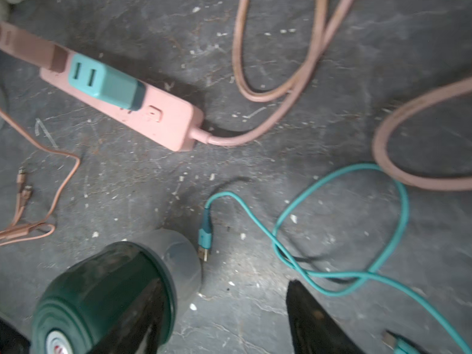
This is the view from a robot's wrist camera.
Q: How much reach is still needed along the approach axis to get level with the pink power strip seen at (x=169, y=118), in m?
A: About 0.126 m.
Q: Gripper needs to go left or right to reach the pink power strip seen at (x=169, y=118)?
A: Should be left.
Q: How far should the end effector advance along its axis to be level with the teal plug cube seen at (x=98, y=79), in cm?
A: 10.8 cm.
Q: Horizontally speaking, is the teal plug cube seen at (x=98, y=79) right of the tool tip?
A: No.
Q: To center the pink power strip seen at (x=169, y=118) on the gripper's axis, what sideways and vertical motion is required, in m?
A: It's 0.056 m left and 0.045 m up in the gripper's frame.
